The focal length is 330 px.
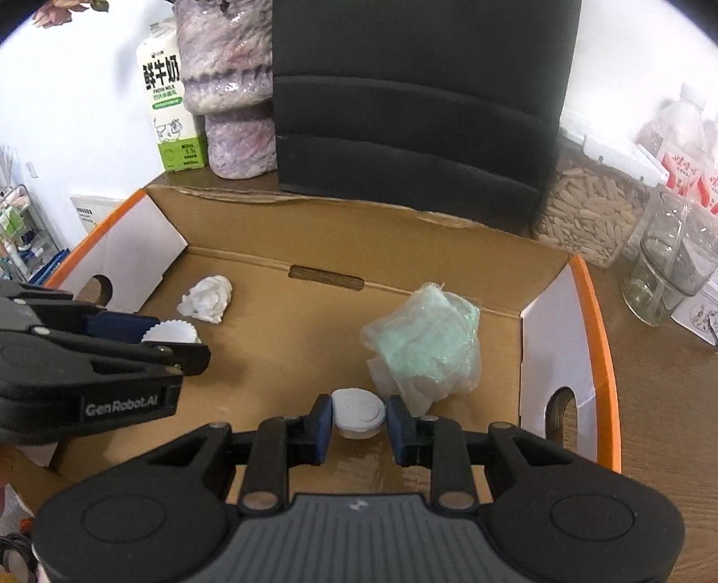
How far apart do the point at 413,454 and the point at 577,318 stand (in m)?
0.125

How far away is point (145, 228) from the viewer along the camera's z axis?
0.225 metres

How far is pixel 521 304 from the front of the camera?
21.7cm

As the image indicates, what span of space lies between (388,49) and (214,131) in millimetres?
223

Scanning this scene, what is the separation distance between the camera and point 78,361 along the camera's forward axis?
81 millimetres

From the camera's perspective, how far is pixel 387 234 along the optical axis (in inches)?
8.14

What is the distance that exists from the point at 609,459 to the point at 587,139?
22.9cm

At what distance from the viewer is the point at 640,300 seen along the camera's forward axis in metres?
0.236

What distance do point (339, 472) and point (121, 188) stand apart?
86.6cm

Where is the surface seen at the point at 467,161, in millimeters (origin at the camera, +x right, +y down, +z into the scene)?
(91, -139, 252)

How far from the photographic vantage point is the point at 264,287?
0.243 m

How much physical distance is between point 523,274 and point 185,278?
0.838 feet

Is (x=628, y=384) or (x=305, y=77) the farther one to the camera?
(x=305, y=77)

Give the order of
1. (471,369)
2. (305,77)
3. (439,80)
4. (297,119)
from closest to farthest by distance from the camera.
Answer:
(471,369) < (439,80) < (305,77) < (297,119)

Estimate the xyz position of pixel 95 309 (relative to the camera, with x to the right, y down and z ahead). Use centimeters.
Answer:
(-14.7, -0.8, 14.2)

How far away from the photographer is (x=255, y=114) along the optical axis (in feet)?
0.991

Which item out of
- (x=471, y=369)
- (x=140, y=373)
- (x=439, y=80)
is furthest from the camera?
(x=439, y=80)

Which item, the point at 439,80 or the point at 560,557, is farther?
the point at 439,80

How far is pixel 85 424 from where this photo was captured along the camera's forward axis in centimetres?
7.1

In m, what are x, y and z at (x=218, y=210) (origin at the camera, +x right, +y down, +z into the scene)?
(-0.108, -0.087, 0.228)

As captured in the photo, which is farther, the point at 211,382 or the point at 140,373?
the point at 211,382

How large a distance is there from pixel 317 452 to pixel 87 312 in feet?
0.487

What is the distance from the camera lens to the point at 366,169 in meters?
0.293
